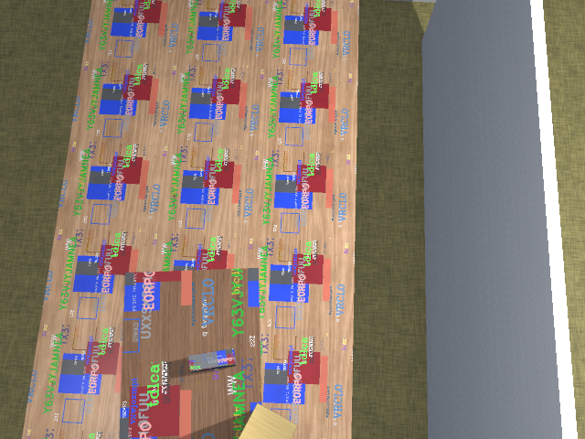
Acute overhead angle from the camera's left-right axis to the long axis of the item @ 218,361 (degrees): 9
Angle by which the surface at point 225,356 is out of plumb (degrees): 90
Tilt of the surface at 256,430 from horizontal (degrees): 0
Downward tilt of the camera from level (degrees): 72
